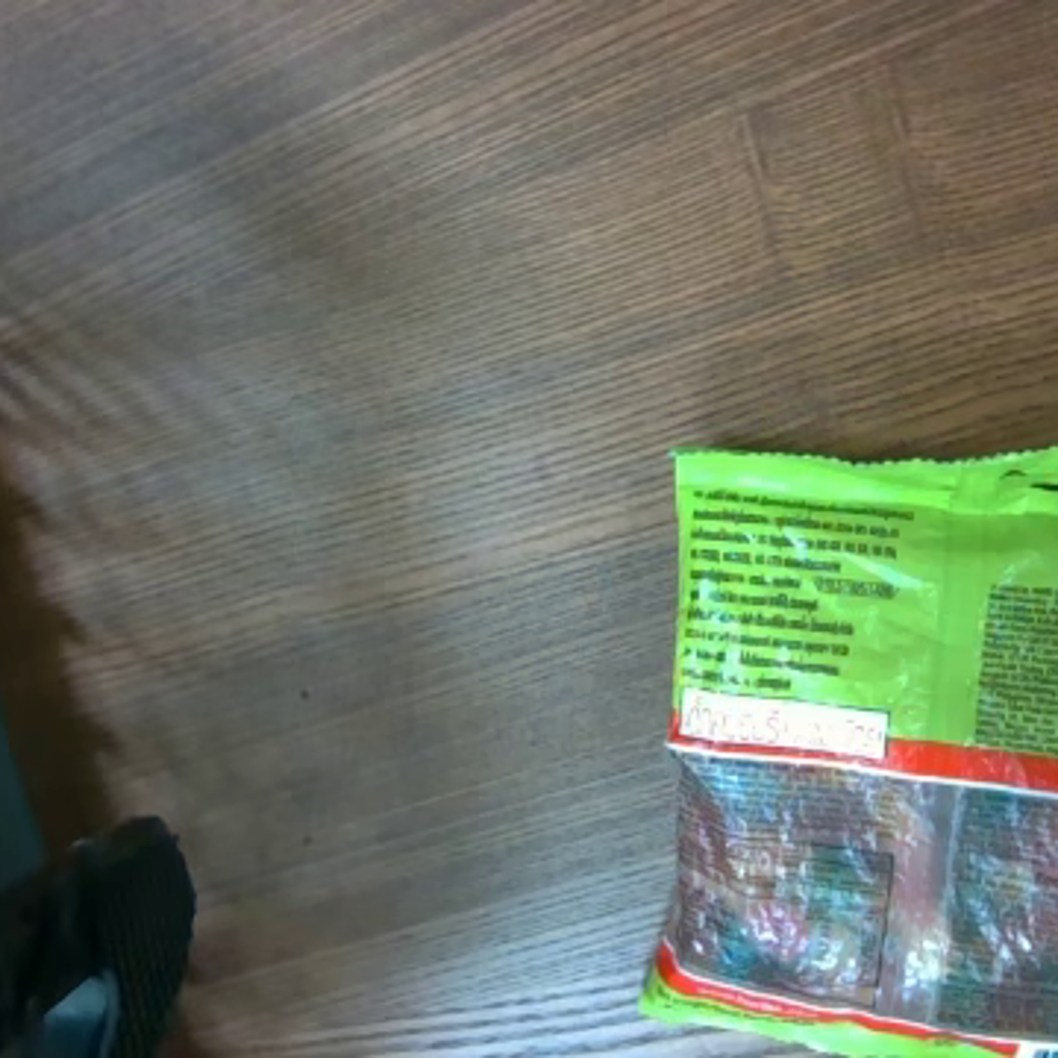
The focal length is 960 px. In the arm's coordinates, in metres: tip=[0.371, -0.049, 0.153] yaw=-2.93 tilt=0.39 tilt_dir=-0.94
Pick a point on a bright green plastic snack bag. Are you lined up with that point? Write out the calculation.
Bright green plastic snack bag: pixel (971, 621)
Spot straight below the gripper: (757, 615)
Gap right in the picture ~ 0.049 m
Gap up in the picture ~ 0.001 m
Picture right, in the arm's axes = (cos(yaw), sin(yaw)) = (cos(-2.93), sin(-2.93)) = (-0.978, -0.210)
Picture up, in the arm's axes = (-sin(yaw), cos(yaw)) = (0.210, -0.978)
Move = gap right * picture right + gap up * picture up = 0.049 * (-0.978, -0.210) + 0.001 * (0.210, -0.978) = (-0.048, -0.011) m
New position = tip + move = (0.371, -0.049) + (-0.048, -0.011) = (0.323, -0.060) m
Length of the move = sqrt((-0.048)**2 + (-0.011)**2) = 0.049 m
Lined up (within 0.02 m)? 0.049 >= 0.02, so no
